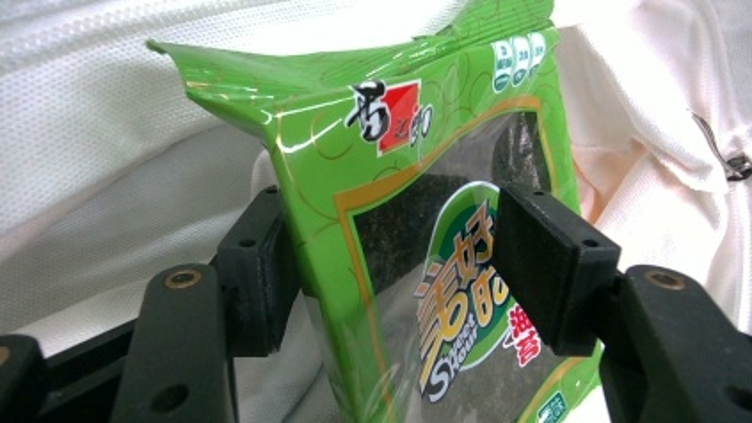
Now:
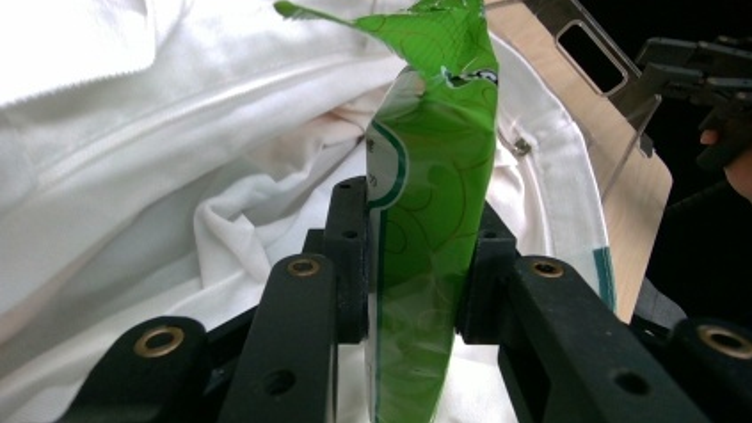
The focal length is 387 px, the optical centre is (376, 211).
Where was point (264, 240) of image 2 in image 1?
hidden
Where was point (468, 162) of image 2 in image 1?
moved
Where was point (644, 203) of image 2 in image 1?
out of view
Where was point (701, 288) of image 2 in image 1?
out of view
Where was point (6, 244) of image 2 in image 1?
out of view
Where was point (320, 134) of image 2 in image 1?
hidden
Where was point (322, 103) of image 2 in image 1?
hidden
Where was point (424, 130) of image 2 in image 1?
moved
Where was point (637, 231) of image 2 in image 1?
out of view
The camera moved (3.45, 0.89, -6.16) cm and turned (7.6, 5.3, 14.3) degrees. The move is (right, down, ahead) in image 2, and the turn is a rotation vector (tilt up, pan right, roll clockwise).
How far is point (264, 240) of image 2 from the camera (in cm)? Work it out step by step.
Same point in image 1: hidden, so can't triangulate
Depth by eye ≈ 18.9 cm
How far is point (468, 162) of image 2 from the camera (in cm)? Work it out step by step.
Same point in image 1: it moved, so can't triangulate
Depth by eye ≈ 6.9 cm
